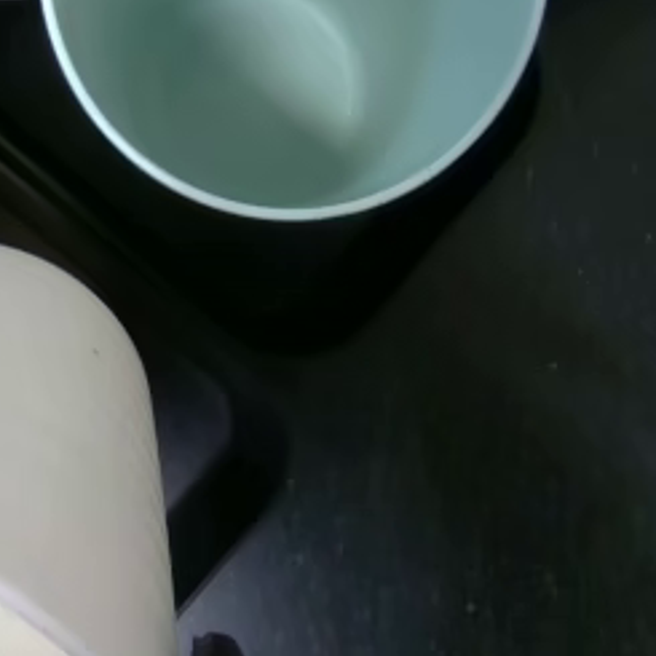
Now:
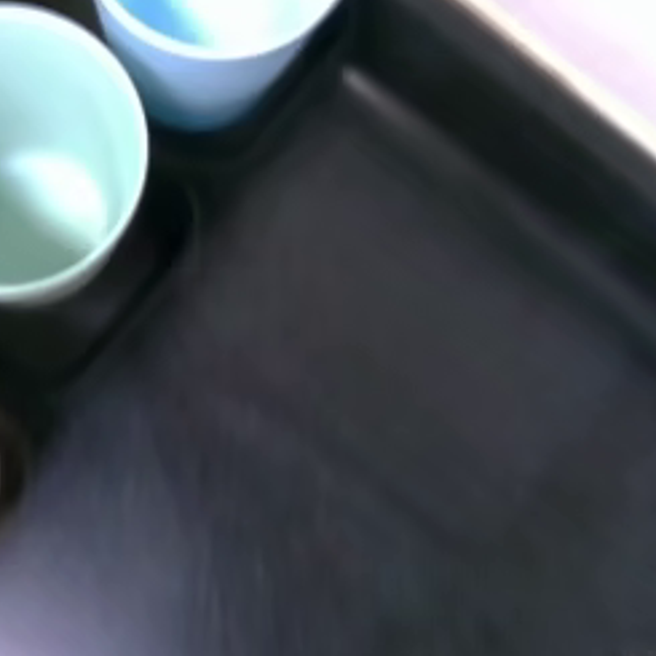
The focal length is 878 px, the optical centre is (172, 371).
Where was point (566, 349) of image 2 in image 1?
out of view
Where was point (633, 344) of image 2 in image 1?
out of view
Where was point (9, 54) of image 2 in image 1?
out of view
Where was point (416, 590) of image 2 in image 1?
out of view
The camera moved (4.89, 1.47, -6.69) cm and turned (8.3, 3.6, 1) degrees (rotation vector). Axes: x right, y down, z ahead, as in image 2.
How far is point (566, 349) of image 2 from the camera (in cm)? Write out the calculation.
In image 1: out of view, so can't triangulate
Depth by eye ≈ 29.9 cm
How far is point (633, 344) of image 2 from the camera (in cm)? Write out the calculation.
In image 1: out of view, so can't triangulate
Depth by eye ≈ 30.0 cm
